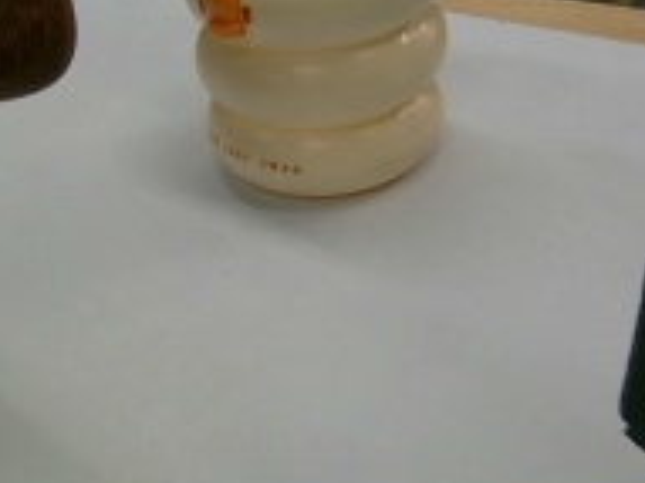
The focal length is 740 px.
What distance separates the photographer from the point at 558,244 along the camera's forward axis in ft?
0.915

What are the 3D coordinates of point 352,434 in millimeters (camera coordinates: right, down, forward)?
(8, 56, 216)

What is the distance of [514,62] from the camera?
1.302 feet

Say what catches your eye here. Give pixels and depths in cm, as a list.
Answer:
- cream holder (319,42): 26.1 cm

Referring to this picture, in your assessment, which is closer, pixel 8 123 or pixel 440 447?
pixel 440 447

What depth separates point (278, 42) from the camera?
26.0 centimetres

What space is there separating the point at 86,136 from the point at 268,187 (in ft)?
0.391

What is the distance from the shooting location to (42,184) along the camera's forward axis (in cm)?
33.1

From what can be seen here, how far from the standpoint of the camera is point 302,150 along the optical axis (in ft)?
0.942

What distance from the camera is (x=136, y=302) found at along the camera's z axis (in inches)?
10.37

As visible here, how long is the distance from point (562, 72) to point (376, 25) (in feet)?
0.514

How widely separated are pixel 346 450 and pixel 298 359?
0.038m

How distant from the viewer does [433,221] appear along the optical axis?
0.293 meters

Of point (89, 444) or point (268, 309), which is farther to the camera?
point (268, 309)

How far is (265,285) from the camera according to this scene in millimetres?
267

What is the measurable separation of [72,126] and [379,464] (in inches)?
9.96

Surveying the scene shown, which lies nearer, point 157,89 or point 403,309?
point 403,309

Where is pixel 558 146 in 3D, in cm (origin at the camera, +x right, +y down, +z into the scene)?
(10.0, -4.1, 33.0)
